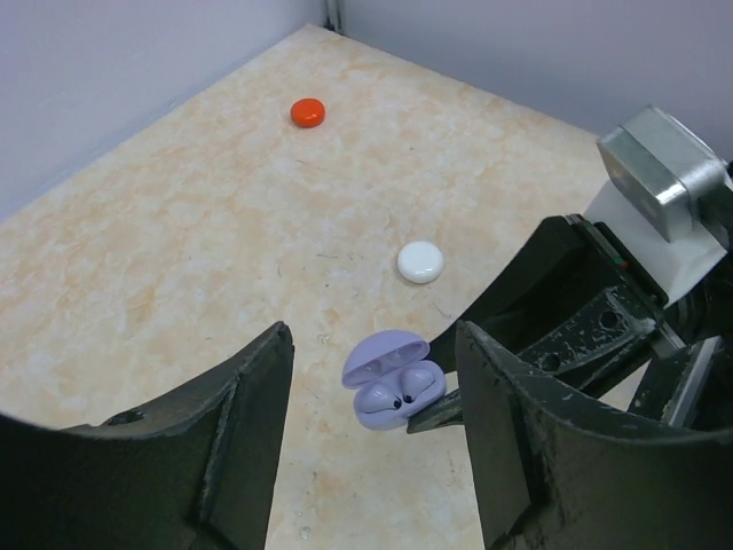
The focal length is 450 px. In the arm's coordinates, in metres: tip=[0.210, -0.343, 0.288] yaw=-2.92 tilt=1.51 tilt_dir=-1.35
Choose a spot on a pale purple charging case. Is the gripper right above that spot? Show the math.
Pale purple charging case: at (391, 352)
Where the gripper would land: (385, 420)
Gap right in the picture ≈ 0.004 m
Gap up in the picture ≈ 0.027 m
Picture right, in the arm's axes = (cos(yaw), sin(yaw)) = (cos(-2.92), sin(-2.92)) = (-0.976, -0.220)
Picture up, in the arm's axes = (-sin(yaw), cos(yaw)) = (0.220, -0.976)
Move = gap right × picture right + gap up × picture up = 0.004 × (-0.976, -0.220) + 0.027 × (0.220, -0.976) = (0.002, -0.027) m
Goal = tip + move = (0.210, -0.343) + (0.002, -0.027) = (0.212, -0.370) m
Length of the move = √(0.002² + (-0.027)²) = 0.027 m
Lined up (within 0.02 m)? 0.027 ≥ 0.02, so no
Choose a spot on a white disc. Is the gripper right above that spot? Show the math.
White disc: at (420, 262)
Where the gripper would land: (385, 420)
Gap right in the picture ≈ 0.034 m
Gap up in the picture ≈ 0.220 m
Picture right, in the arm's axes = (cos(yaw), sin(yaw)) = (cos(-2.92), sin(-2.92)) = (-0.976, -0.220)
Picture up, in the arm's axes = (-sin(yaw), cos(yaw)) = (0.220, -0.976)
Move = gap right × picture right + gap up × picture up = 0.034 × (-0.976, -0.220) + 0.220 × (0.220, -0.976) = (0.015, -0.222) m
Goal = tip + move = (0.210, -0.343) + (0.015, -0.222) = (0.225, -0.565) m
Length of the move = √(0.015² + (-0.222)²) = 0.223 m
Lined up (within 0.02 m)? 0.223 ≥ 0.02, so no
